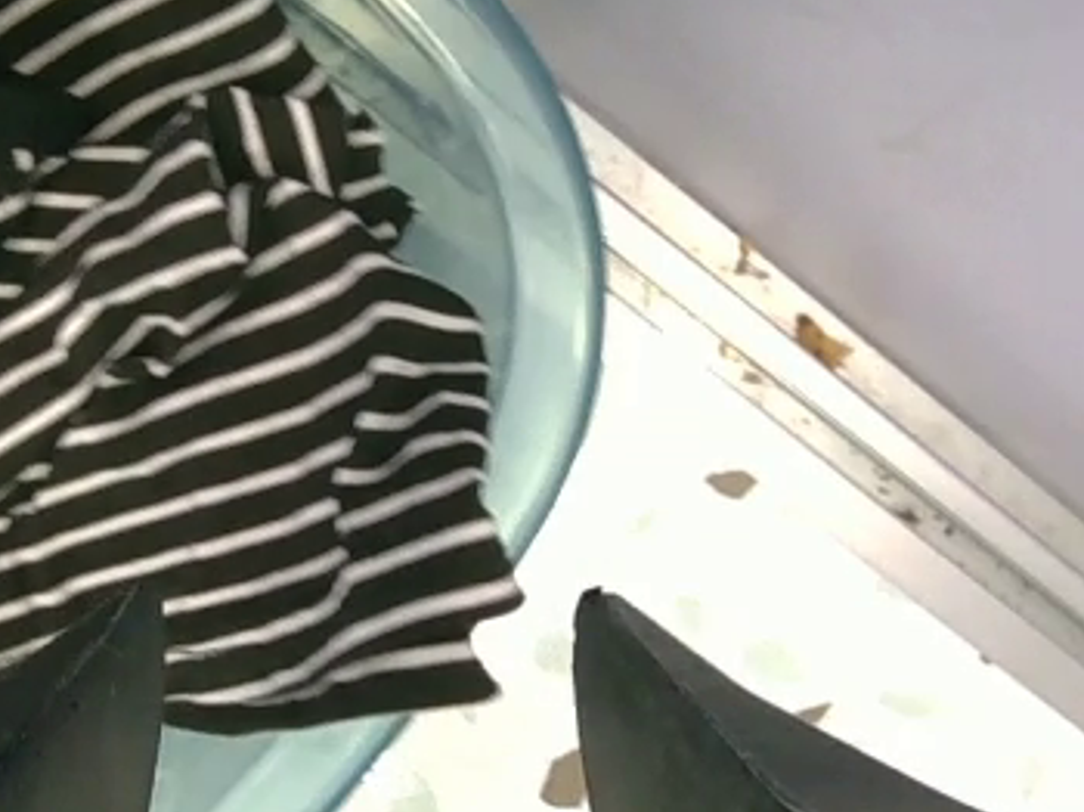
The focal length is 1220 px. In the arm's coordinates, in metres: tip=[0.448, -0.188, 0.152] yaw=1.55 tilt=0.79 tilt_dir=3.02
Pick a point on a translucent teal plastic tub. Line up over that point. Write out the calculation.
Translucent teal plastic tub: pixel (410, 32)
Where the gripper would land: (336, 552)
Offset right in the image ≈ 0.013 m
Offset up in the image ≈ 0.086 m
Image right, in the arm's axes = (cos(yaw), sin(yaw)) = (cos(1.55), sin(1.55)) = (0.021, 1.000)
Image up, in the arm's axes = (-sin(yaw), cos(yaw)) = (-1.000, 0.021)
Move = offset right × image right + offset up × image up = 0.013 × (0.021, 1.000) + 0.086 × (-1.000, 0.021) = (-0.086, 0.015) m
New position = tip + move = (0.448, -0.188) + (-0.086, 0.015) = (0.362, -0.173) m
Distance to move = √((-0.086)² + 0.015²) = 0.087 m
Already lined up (within 0.02 m)? 0.087 ≥ 0.02, so no
